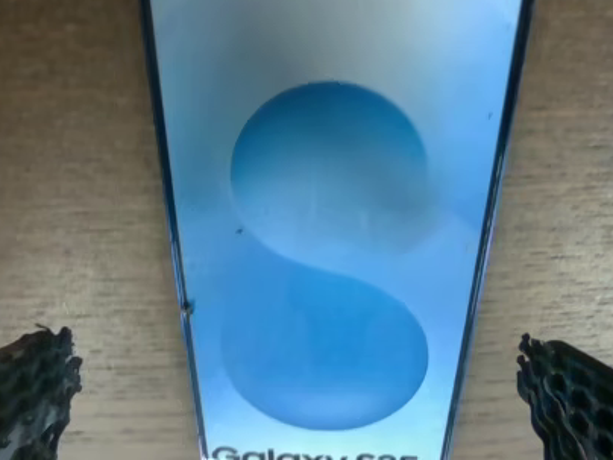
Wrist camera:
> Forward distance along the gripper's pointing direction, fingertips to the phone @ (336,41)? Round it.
3 centimeters
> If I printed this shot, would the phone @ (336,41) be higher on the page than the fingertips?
yes
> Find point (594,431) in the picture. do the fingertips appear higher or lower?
higher
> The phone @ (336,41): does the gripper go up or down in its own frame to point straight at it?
up
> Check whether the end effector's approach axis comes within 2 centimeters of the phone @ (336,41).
no
